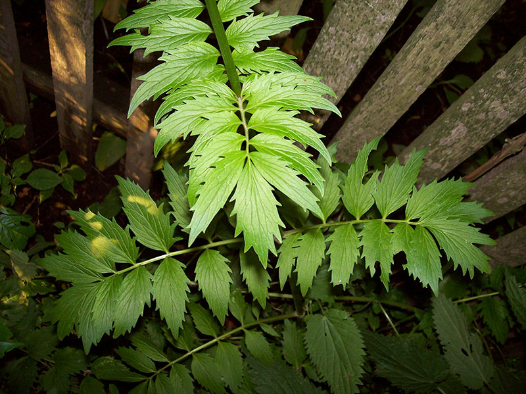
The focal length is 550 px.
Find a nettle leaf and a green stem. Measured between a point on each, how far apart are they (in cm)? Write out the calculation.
Nettle leaf: pixel (461, 344), depth ≈ 71.1 cm
Green stem: pixel (356, 299), depth ≈ 77.9 cm
Gap across the image ≈ 13.2 cm
Depth gap = 77.9 - 71.1 = 6.8 cm
Total distance = sqrt(gap across the image^2 + depth gap^2) = sqrt(13.2^2 + 6.8^2) = 14.8 cm
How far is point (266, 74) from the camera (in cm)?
52.0
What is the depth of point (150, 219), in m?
0.64
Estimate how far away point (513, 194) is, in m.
0.71
